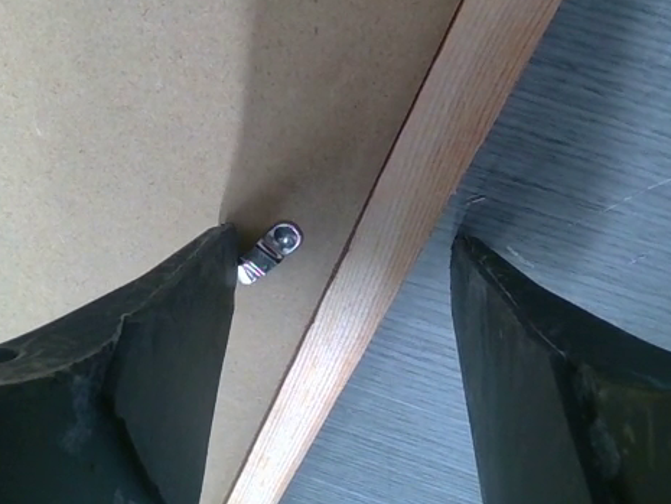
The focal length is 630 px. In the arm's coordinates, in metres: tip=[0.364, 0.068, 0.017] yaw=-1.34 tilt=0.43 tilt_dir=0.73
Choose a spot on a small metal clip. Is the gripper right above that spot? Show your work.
Small metal clip: pixel (274, 247)
Going straight down, the gripper lands at: (338, 244)
Gap right in the picture ≈ -0.016 m
Gap up in the picture ≈ -0.001 m
Picture right, in the arm's axes = (cos(yaw), sin(yaw)) = (cos(-1.34), sin(-1.34)) = (0.229, -0.973)
Picture up, in the arm's axes = (-sin(yaw), cos(yaw)) = (0.973, 0.229)
Move = gap right × picture right + gap up × picture up = -0.016 × (0.229, -0.973) + (-0.001) × (0.973, 0.229) = (-0.005, 0.015) m
Goal = tip + move = (0.364, 0.068) + (-0.005, 0.015) = (0.359, 0.083) m
Length of the move = √((-0.005)² + 0.015²) = 0.016 m
Lined up (within 0.02 m)? 0.016 < 0.02, so yes
